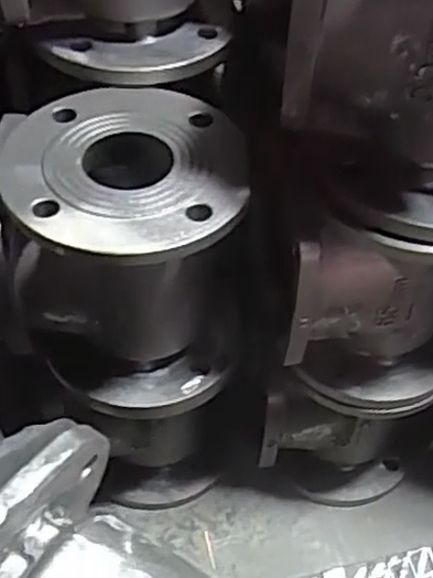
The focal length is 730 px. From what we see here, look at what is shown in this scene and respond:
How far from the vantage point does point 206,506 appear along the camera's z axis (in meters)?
0.758

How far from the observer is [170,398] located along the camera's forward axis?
0.606m

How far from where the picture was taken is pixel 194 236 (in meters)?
0.480

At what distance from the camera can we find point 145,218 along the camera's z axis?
1.602ft

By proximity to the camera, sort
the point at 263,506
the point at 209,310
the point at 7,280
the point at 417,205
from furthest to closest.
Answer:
the point at 263,506 → the point at 209,310 → the point at 7,280 → the point at 417,205

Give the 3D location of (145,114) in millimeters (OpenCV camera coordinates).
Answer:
(-51, -127, 563)

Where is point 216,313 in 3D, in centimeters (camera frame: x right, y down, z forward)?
(0.1, 2.3, 65.1)

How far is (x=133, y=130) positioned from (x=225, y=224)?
11.4 cm

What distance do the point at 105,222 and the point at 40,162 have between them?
0.071 meters

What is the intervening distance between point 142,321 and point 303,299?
0.127 metres

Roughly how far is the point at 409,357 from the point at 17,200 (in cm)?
35.8

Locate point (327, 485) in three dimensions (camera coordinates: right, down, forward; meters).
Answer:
(0.120, 0.212, 0.763)

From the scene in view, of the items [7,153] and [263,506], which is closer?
[7,153]

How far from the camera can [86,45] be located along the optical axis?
593mm

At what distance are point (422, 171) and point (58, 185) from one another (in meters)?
0.242

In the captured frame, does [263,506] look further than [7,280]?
Yes

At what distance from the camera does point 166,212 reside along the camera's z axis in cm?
49.2

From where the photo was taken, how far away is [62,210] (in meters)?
0.491

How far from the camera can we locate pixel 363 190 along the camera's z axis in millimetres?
519

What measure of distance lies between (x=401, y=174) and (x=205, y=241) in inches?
5.56

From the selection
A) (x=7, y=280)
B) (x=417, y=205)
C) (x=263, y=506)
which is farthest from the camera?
(x=263, y=506)

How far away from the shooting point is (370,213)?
48.0cm
